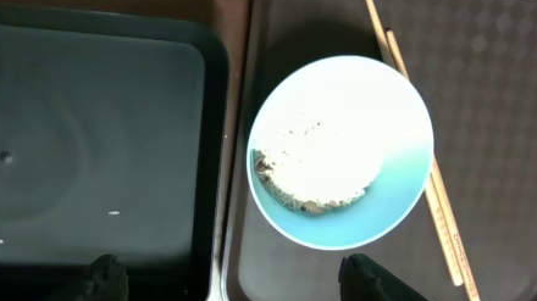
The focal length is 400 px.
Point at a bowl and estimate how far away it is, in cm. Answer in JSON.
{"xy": [353, 84], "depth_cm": 25.5}
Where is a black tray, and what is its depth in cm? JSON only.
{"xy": [27, 122], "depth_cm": 25.3}
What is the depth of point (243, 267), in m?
0.29
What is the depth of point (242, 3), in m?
0.26
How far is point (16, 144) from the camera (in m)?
0.25
